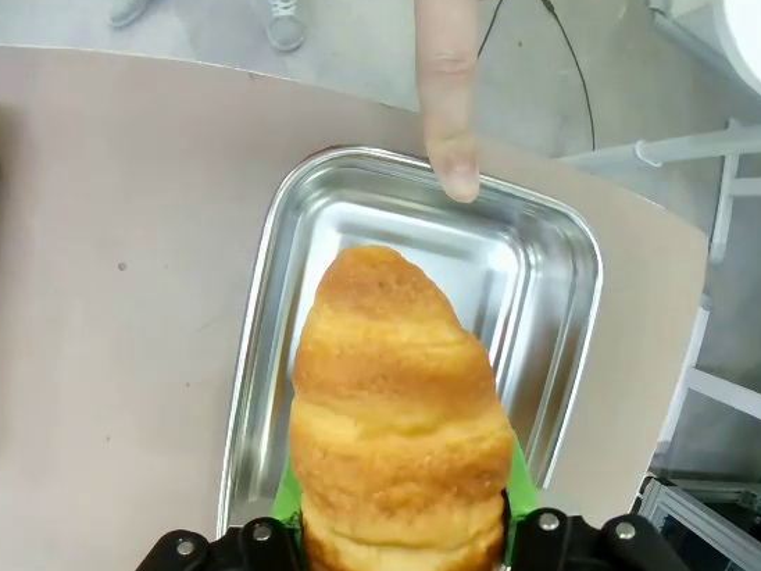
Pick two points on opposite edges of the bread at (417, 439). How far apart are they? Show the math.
Real size ≈ 5.1 cm
Endpoints: (290, 439), (511, 439)
Size in the image = 511 - 290 = 221 px
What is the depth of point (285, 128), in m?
0.204
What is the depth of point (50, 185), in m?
0.189
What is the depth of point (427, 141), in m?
0.155
